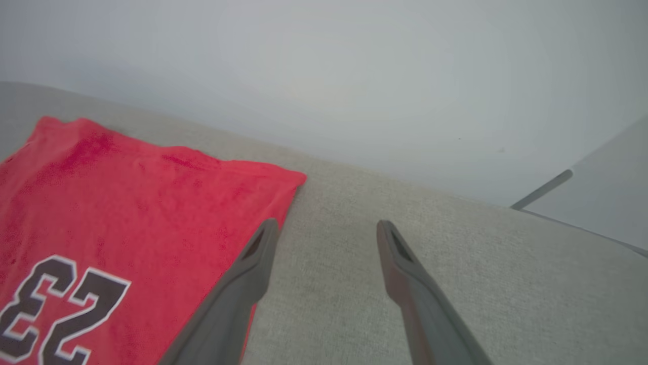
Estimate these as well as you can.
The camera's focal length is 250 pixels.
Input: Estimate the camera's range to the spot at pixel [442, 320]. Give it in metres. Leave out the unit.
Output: 0.064
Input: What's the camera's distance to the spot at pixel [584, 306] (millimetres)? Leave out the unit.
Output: 239
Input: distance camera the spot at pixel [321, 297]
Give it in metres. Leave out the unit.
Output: 0.216
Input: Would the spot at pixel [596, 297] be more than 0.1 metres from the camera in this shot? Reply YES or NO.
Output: YES
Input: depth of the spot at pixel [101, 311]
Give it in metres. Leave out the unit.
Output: 0.196
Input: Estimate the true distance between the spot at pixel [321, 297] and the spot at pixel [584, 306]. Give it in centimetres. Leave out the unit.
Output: 26.5
